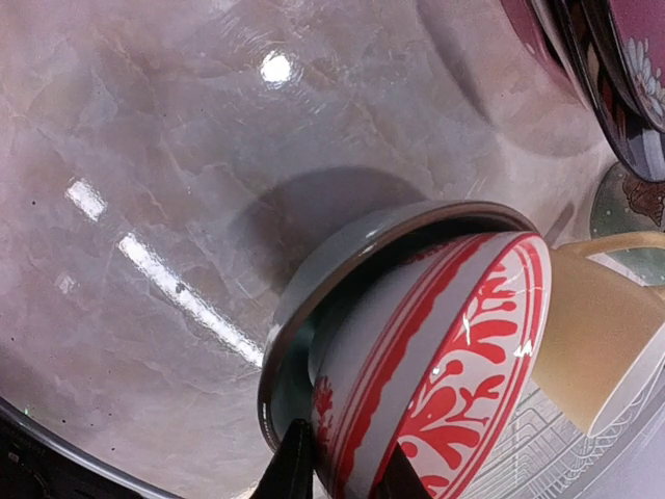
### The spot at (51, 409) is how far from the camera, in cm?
14.2 centimetres

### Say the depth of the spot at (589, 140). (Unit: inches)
7.6 inches

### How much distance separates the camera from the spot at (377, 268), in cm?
9.3 centimetres

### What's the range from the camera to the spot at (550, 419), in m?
0.374 metres

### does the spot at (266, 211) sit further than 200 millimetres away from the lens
No

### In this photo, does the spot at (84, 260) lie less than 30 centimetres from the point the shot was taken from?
Yes

